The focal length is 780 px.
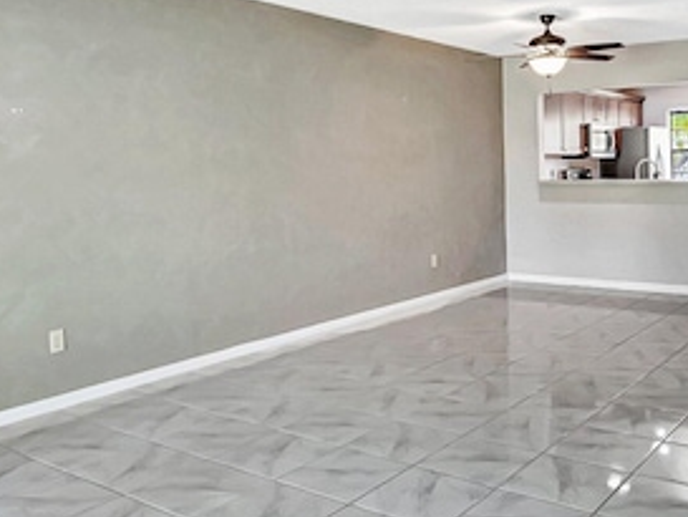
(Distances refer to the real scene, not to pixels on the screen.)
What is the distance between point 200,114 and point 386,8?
156 cm

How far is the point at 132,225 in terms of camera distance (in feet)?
15.4

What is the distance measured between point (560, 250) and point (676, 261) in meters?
1.15

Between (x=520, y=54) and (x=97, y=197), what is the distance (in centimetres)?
465

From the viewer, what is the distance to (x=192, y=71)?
491 centimetres

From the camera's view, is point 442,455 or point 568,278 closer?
point 442,455

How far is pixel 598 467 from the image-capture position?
322cm

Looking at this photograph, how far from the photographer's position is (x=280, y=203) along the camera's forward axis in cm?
555

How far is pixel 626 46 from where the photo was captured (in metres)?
6.92

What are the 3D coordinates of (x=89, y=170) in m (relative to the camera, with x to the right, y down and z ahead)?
(-1.39, -0.51, 4.46)

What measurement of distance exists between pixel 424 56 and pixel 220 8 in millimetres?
2372

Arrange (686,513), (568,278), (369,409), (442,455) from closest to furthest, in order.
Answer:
(686,513)
(442,455)
(369,409)
(568,278)

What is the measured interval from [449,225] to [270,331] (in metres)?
2.39

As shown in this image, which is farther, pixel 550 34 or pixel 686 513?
pixel 550 34

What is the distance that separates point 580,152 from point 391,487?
19.9ft

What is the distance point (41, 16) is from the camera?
4176 millimetres

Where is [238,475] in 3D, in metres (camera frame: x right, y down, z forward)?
(-0.41, 0.87, 3.39)

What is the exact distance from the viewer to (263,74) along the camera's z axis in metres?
5.35

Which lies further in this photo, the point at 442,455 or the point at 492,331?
the point at 492,331

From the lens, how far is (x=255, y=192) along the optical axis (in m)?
5.37

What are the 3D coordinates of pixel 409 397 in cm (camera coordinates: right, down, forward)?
(38, 74, 434)

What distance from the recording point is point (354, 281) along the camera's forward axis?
6.22 meters

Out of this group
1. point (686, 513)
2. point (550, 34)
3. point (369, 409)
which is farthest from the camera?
point (550, 34)
